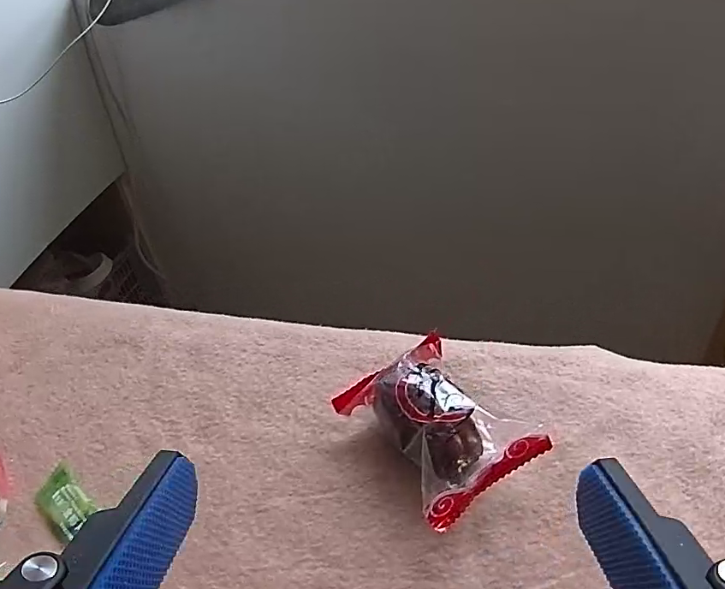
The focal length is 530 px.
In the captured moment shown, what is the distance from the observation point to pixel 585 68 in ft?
1.71

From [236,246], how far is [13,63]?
0.47 metres

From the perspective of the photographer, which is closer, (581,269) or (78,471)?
(78,471)

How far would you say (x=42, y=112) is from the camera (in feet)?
2.04

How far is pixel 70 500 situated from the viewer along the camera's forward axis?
0.666ft

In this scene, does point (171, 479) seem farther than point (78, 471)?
No

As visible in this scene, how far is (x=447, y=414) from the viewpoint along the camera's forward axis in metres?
0.18

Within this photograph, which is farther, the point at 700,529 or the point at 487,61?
the point at 487,61

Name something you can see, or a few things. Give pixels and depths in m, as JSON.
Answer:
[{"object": "red pack", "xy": [440, 432], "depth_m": 0.188}]

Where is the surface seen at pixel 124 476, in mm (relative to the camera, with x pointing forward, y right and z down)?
(217, -111, 83)

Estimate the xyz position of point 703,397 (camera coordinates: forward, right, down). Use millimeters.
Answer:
(203, 157, 46)

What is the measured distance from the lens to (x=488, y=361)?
0.24 metres

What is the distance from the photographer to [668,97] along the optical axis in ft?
1.68

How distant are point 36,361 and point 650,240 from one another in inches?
27.58

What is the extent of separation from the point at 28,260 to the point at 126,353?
50.3cm

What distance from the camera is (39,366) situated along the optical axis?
280mm

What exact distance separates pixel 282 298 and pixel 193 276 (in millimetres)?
176

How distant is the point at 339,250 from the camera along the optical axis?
2.588 feet
